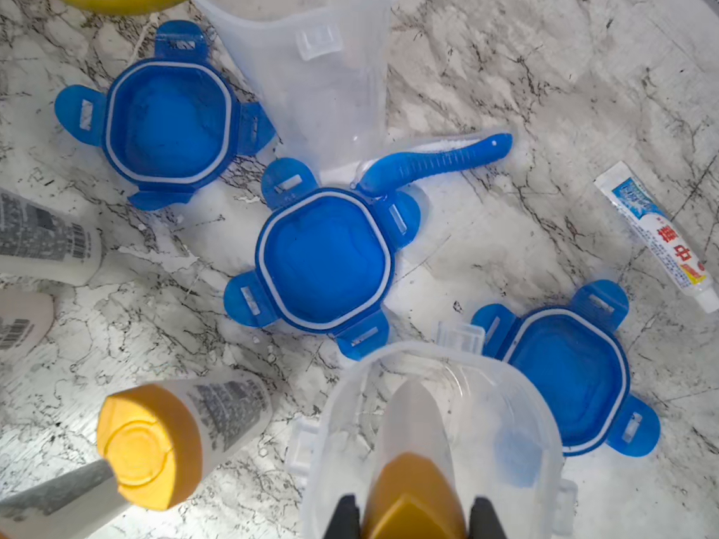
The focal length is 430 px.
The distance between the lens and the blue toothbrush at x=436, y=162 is 0.275 meters.
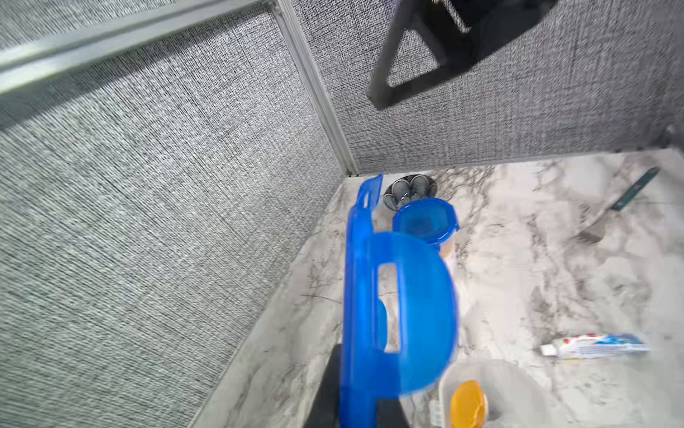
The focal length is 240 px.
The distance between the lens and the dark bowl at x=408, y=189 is 0.545 meters.
